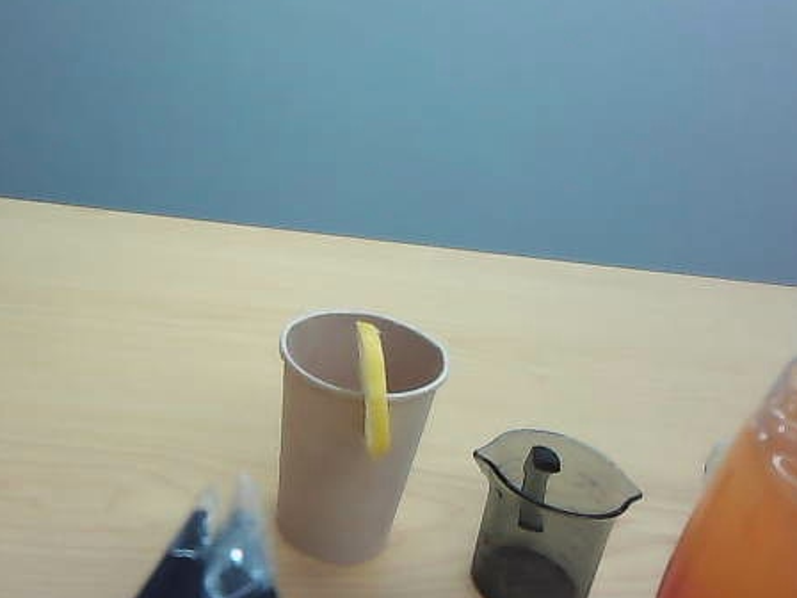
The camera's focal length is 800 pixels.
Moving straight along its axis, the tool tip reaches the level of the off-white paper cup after 18.7 cm.
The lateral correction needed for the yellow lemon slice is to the right.
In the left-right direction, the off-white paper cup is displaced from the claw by 3.5 cm right.
